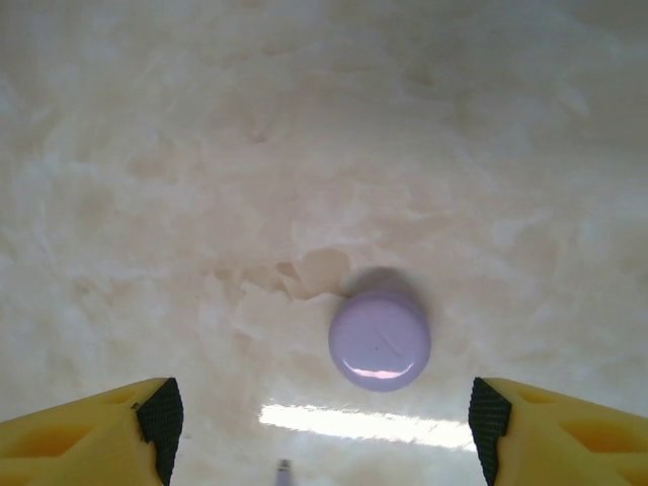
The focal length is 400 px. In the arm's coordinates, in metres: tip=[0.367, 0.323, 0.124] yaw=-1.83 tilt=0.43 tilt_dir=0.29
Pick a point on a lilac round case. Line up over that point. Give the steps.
Lilac round case: pixel (379, 334)
Where the gripper would land: (373, 305)
Error right in the picture ≈ 0.003 m
Error up in the picture ≈ -0.014 m
Picture right, in the arm's axes = (cos(yaw), sin(yaw)) = (cos(-1.83), sin(-1.83)) = (-0.256, -0.967)
Picture up, in the arm's axes = (-sin(yaw), cos(yaw)) = (0.967, -0.256)
Move = error right · picture right + error up · picture up = 0.003 · (-0.256, -0.967) + (-0.014) · (0.967, -0.256) = (-0.014, 0.001) m
New position = tip + move = (0.367, 0.323) + (-0.014, 0.001) = (0.353, 0.324) m
Length of the move = √((-0.014)² + 0.001²) = 0.014 m
Already lined up (within 0.02 m)? 0.014 < 0.02, so yes
